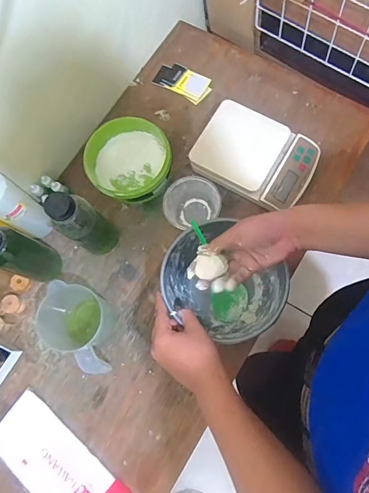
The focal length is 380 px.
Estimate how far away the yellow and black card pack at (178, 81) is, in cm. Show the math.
Opposite edges: (159, 70), (207, 94)
Actual size ≈ 11.6 cm
Apparent size = √((207 - 159)² + (94 - 70)²) = 54 px
Distance from the camera = focal length · actual size / apparent size = 380 · 11.6 / 54 = 81.6 cm
